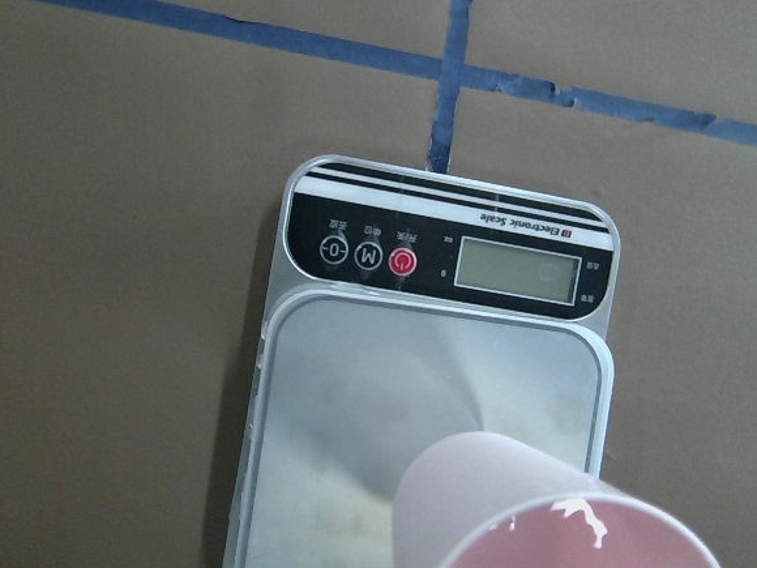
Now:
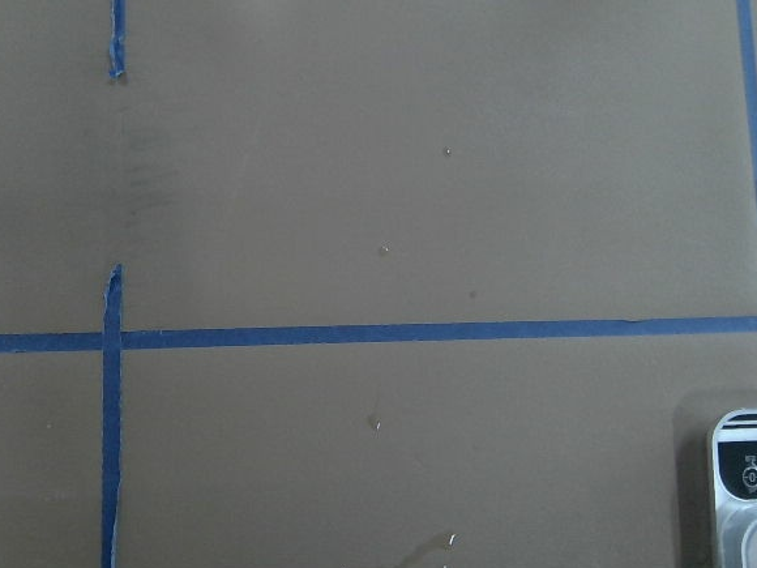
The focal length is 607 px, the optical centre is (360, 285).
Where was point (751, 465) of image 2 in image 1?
[336, 234]
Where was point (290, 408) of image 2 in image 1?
out of view
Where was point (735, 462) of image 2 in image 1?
[315, 226]
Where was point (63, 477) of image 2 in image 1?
out of view
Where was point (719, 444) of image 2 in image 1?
[296, 195]
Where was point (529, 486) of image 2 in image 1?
[33, 208]
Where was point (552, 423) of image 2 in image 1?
[86, 132]
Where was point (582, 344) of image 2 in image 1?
[154, 34]
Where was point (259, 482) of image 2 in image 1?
out of view
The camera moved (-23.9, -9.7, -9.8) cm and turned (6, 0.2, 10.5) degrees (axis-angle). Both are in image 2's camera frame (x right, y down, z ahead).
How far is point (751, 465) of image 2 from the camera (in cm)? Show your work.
Match in image 1: (336, 234)
Lens distortion: small
Without the rotation = (336, 234) rotated by (-6, -0.2, -10.5) degrees = (331, 303)
Parallax in x = 331 - 751 = -420 px
Pixels from centre = 331 - 360 = -29 px
Depth = (focal length * move right - pixels from centre * move ahead) / parallax = (607 * (-23.9) - (-29) * (-9.8)) / (-420) = (-14507.3 - 284.2) / (-420) = -14791.5 / (-420) = 35.2 cm
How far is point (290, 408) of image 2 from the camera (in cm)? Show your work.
Match in image 1: out of view, so can't triangulate
Estimated depth: about 34.2 cm
